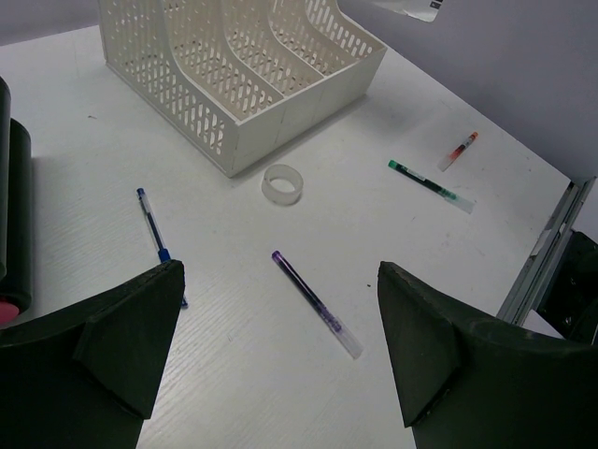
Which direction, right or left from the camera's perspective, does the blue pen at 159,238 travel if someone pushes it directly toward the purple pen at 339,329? right
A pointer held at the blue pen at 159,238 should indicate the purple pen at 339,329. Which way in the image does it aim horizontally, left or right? right
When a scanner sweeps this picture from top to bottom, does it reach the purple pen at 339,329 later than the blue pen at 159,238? yes
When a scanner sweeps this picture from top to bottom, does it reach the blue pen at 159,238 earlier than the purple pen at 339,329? yes
